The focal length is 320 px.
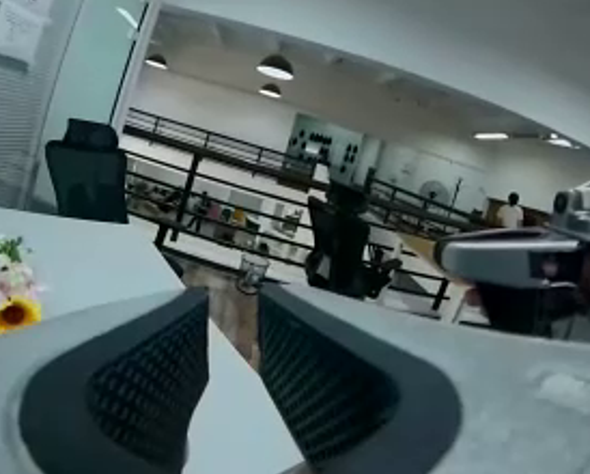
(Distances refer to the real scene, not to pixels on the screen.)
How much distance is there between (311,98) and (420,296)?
254.2 centimetres

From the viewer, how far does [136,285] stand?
860mm

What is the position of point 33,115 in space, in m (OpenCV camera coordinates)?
(-1.320, -0.532, 1.241)

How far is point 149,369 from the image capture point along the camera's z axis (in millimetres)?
81

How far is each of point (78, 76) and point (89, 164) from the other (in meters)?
0.59

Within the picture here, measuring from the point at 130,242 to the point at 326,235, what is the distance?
1.37 m

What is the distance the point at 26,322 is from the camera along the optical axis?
46.1cm

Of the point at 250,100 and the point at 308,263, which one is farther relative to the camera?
the point at 250,100

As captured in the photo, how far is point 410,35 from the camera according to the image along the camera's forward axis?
239.5 centimetres

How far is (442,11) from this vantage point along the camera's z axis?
2.35m

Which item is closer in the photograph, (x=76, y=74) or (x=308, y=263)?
(x=76, y=74)

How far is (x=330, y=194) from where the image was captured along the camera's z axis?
2138 mm

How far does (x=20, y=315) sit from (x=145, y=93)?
3964mm

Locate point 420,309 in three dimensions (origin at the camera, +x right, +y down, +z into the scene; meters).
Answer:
(1.159, 0.699, 3.123)

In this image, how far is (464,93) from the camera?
2644 millimetres

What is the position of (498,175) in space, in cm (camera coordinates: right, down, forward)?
(294.0, -70.9, 440.1)

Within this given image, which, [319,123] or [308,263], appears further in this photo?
[319,123]

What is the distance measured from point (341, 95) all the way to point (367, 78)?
1.311 feet

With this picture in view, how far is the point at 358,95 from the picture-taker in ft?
12.44

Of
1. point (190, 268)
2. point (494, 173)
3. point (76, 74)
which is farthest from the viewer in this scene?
point (494, 173)

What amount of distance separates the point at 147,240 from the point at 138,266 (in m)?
0.21

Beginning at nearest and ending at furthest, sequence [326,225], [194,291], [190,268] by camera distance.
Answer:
[194,291] < [326,225] < [190,268]

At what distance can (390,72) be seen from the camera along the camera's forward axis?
8.446 feet
